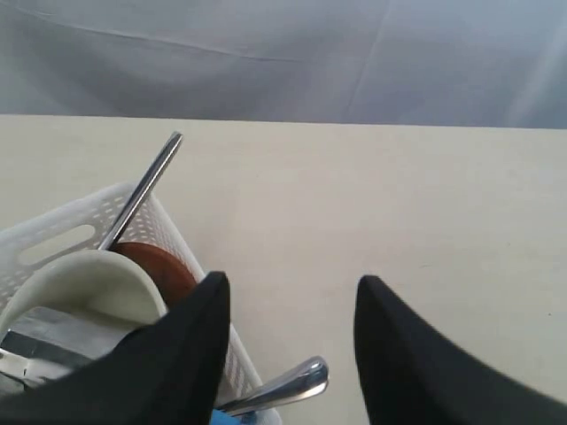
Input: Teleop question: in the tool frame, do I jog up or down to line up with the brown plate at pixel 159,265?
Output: down
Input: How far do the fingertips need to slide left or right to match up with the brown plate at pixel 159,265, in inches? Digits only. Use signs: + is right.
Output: -3.4
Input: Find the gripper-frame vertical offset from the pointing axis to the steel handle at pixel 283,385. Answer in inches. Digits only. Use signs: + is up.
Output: -3.7
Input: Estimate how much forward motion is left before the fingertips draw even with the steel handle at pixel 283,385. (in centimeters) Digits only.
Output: 7.3
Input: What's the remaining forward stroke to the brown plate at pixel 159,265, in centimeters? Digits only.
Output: 17.5
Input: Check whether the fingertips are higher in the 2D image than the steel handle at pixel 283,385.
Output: yes
